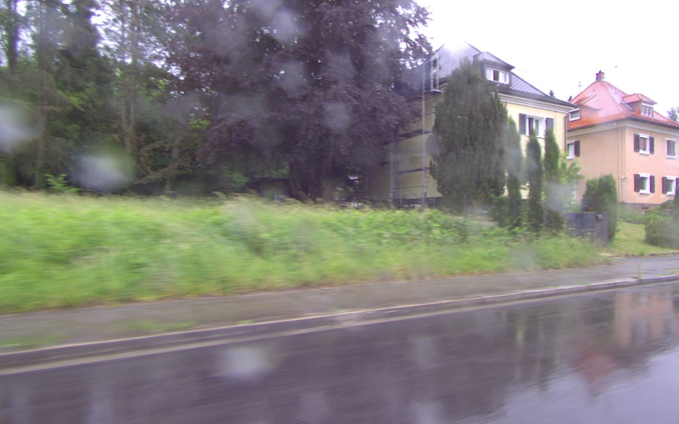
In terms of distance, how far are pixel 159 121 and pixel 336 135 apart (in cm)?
3101

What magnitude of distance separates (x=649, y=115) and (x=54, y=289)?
4203 cm

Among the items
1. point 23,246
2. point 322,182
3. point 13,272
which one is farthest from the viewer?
point 322,182

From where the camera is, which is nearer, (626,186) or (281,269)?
(281,269)

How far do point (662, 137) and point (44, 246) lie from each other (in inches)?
1645

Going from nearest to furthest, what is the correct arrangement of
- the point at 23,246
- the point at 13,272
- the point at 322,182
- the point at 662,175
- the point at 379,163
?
1. the point at 13,272
2. the point at 23,246
3. the point at 322,182
4. the point at 379,163
5. the point at 662,175

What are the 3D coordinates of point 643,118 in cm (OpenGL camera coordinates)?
(2325, 686, -3148)

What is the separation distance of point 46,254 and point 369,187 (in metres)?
24.3

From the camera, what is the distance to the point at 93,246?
283 inches

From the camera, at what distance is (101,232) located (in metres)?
7.38

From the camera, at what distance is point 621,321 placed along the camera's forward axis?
31.3 metres

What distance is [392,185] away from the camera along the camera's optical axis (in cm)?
2803

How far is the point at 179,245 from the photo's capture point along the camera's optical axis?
24.0 ft

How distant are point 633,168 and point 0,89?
4922cm

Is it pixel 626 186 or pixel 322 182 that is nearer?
pixel 322 182

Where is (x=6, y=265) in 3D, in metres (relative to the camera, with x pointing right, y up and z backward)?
(-5.09, -0.78, -6.48)

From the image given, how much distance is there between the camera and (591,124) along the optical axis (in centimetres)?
3299

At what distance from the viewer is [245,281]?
708 centimetres

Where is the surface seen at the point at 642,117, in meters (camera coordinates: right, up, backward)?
(22.84, 6.84, -31.02)

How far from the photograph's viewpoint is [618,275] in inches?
364

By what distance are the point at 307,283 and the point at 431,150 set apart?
594 inches

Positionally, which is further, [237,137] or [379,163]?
[379,163]

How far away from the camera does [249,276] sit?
715 centimetres
